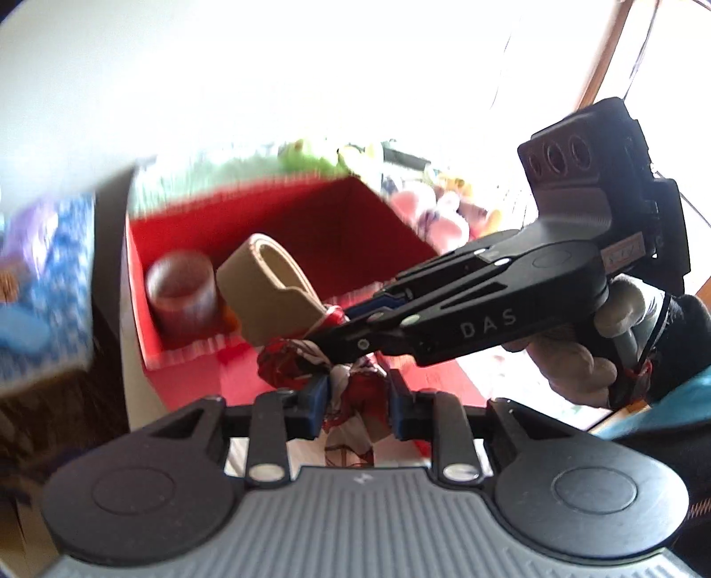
The camera is separated from the spot at pixel (92, 381) by 51.6 cm.
Of the spot at pixel (386, 95) and the spot at pixel (534, 547), the one farther from the camera is the spot at pixel (386, 95).
The distance from the camera to the spot at pixel (189, 369) is 22.0 cm.
The depth of the spot at pixel (102, 344) is 64.2 cm.
The spot at pixel (102, 344) and the spot at pixel (387, 45) sit about 106.8 cm from each other.
